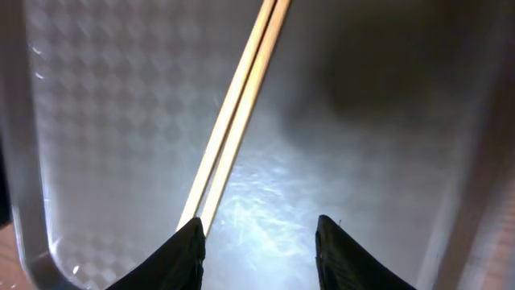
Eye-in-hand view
Q: lateral offset of the chopsticks at (237, 113) from the end effector's fingertips. Use meters. 0.010 to the left
How far in front of the end effector tip, along its axis, is the chopsticks at (237, 113), in meters? 0.074
